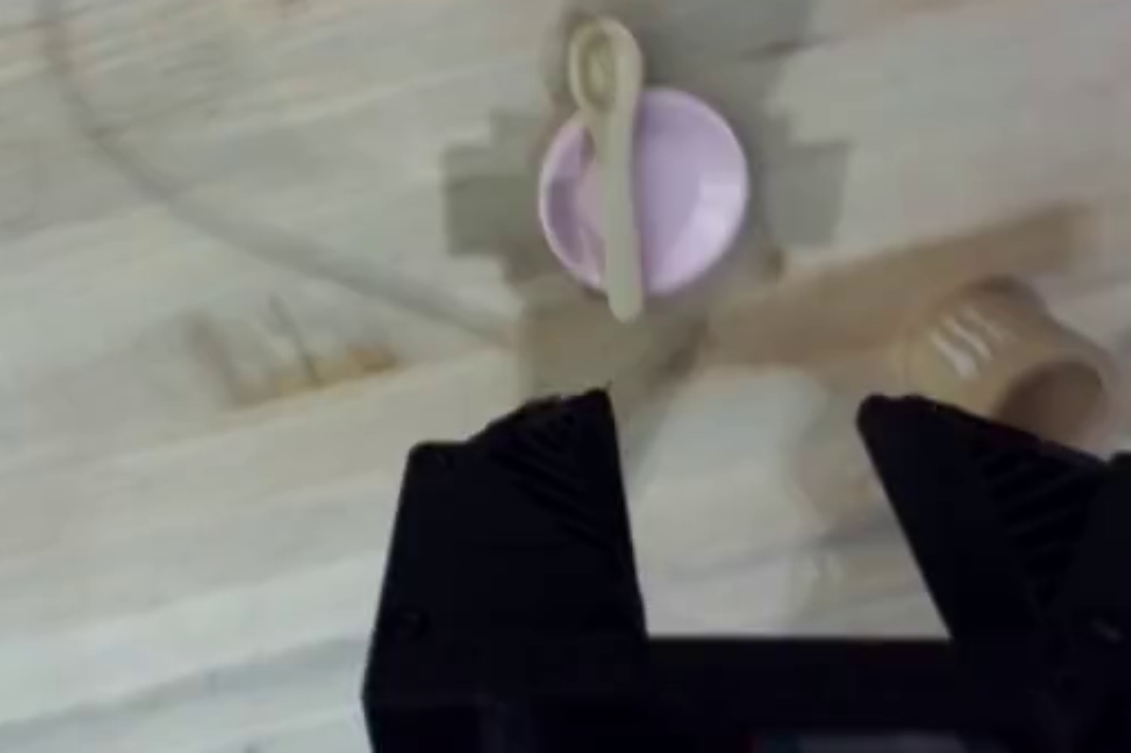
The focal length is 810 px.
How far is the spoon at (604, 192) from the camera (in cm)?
29.7
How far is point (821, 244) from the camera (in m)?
0.34
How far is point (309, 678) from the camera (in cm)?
41.6
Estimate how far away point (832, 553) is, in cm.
41.6
